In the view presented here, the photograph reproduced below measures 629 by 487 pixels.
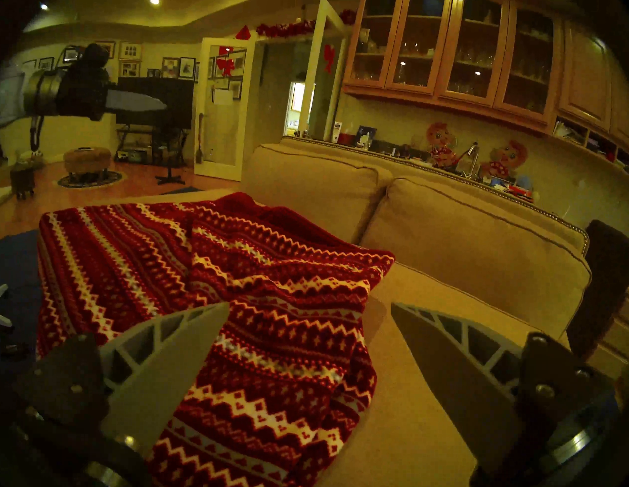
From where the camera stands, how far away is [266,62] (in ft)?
10.503

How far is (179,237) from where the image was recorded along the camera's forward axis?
48.0 cm

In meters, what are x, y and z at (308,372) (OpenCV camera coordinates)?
(-0.007, 0.148, 0.269)

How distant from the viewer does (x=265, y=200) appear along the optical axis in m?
0.956

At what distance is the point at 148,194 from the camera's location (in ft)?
8.629

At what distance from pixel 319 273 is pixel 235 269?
16.3cm

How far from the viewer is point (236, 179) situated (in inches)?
148.72

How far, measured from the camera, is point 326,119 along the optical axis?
247.8 centimetres

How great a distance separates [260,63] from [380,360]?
3999 millimetres

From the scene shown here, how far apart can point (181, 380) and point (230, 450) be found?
0.603 feet

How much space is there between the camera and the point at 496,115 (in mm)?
1466

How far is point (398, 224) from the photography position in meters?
0.719

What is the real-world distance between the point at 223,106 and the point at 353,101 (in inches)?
85.77

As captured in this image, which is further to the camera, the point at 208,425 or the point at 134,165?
the point at 134,165

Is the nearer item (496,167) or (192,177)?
(496,167)

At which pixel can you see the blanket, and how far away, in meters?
[238, 271], 0.426 meters

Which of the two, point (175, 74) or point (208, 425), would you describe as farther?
point (175, 74)

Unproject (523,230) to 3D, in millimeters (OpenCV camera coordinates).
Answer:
(551, -32, 567)
